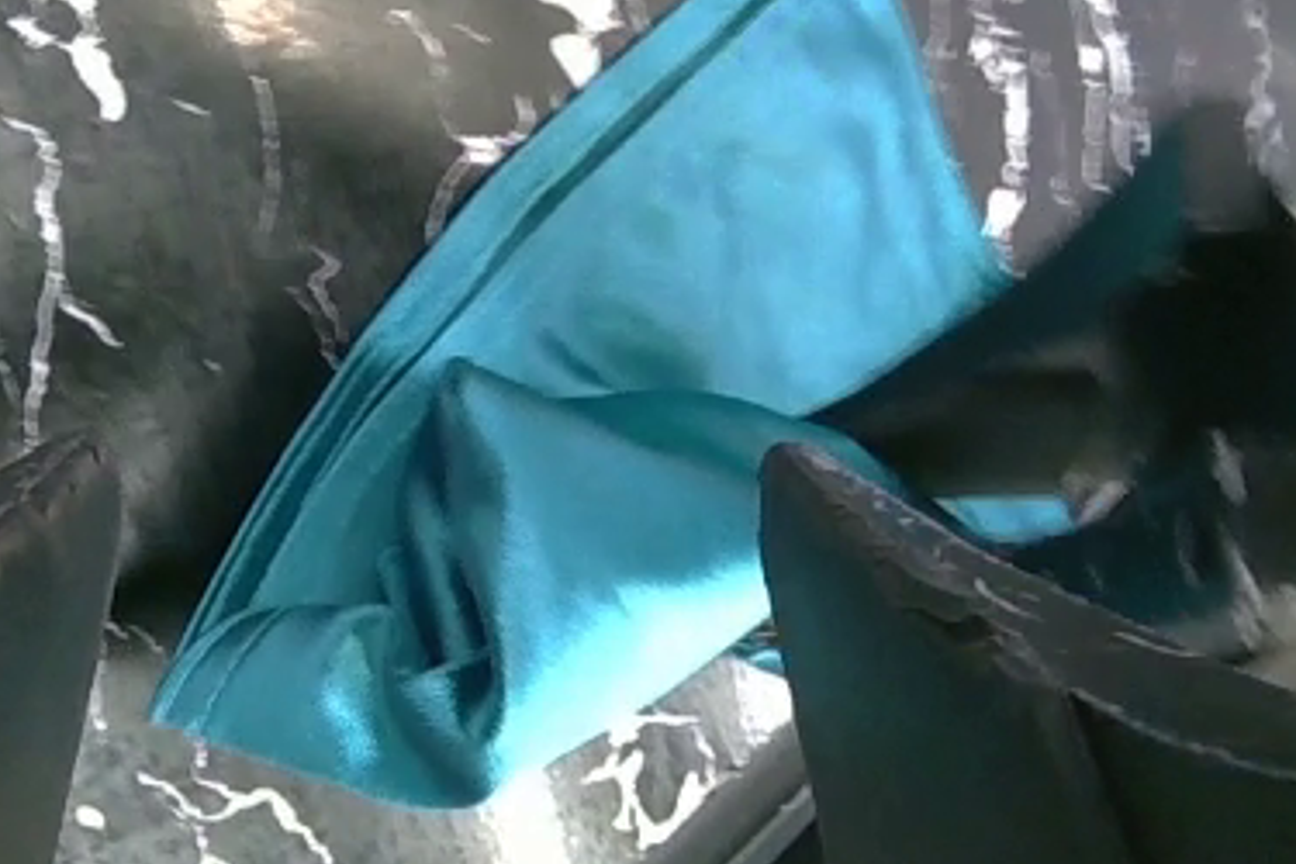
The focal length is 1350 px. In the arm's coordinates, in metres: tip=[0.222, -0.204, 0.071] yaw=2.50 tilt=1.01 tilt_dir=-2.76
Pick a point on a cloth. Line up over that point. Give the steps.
Cloth: pixel (495, 547)
Going straight down, the gripper lands at: (179, 410)
Error right in the image ≈ 0.021 m
Error up in the image ≈ -0.014 m
Image right, in the arm's axes = (cos(yaw), sin(yaw)) = (cos(2.50), sin(2.50)) = (-0.801, 0.598)
Image up, in the arm's axes = (-sin(yaw), cos(yaw)) = (-0.598, -0.801)
Move = error right × image right + error up × image up = 0.021 × (-0.801, 0.598) + (-0.014) × (-0.598, -0.801) = (-0.008, 0.024) m
Target = tip + move = (0.222, -0.204) + (-0.008, 0.024) = (0.214, -0.180) m
Distance to move = √((-0.008)² + 0.024²) = 0.025 m
Lined up before moving (within 0.02 m)? 0.025 ≥ 0.02, so no
